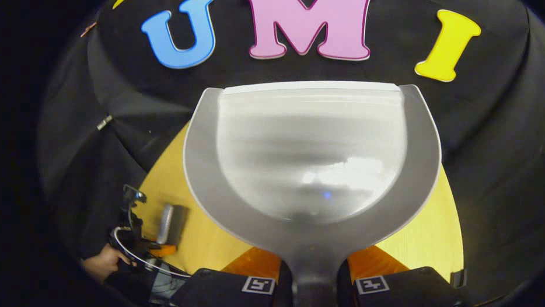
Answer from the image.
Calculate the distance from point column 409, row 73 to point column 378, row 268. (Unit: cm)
57.9
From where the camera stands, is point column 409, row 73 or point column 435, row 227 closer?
point column 435, row 227
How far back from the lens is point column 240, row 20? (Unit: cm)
37.3
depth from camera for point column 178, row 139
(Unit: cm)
79.4
